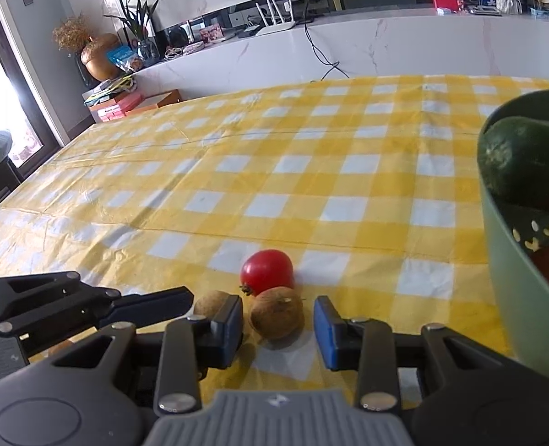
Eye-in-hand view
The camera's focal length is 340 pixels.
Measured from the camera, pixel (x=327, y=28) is 1405 millimeters away.
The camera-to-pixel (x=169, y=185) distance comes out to 339 millimeters.
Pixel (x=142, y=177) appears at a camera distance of 379 millimeters.
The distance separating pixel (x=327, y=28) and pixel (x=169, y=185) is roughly 1419 millimeters.
